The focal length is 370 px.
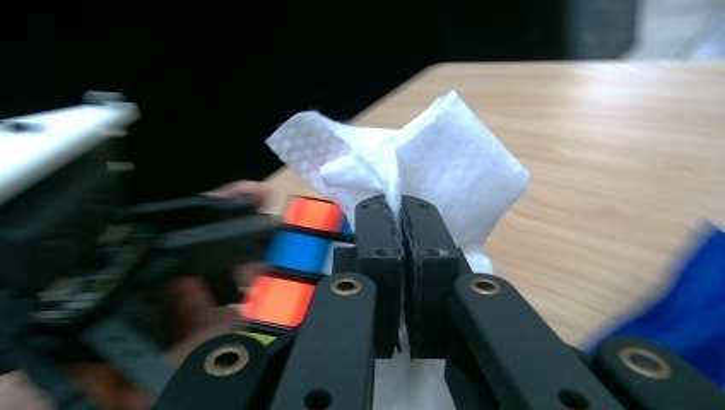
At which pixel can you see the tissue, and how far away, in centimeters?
[411, 158], 11.3 centimeters

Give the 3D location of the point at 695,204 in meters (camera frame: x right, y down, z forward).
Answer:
(0.220, 0.000, 0.244)

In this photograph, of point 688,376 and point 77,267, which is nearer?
point 688,376

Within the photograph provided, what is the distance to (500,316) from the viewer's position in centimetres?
6.1

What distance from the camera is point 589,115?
363 millimetres

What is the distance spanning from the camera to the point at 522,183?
5.09 inches

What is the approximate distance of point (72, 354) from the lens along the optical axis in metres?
0.125

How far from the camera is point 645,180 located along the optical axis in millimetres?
274

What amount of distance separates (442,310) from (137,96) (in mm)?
969

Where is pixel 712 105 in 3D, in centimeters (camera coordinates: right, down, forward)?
(29.8, -8.5, 31.4)

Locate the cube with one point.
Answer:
[300, 248]

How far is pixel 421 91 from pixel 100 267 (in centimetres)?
50.1

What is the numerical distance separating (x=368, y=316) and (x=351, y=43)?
1240mm

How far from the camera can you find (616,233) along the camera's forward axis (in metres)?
0.247

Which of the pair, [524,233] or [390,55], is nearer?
[524,233]

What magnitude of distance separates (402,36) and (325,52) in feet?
1.087

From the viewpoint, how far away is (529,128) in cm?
38.0

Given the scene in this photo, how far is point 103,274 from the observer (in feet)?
0.437

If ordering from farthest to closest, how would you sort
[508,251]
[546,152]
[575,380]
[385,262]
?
[546,152], [508,251], [385,262], [575,380]
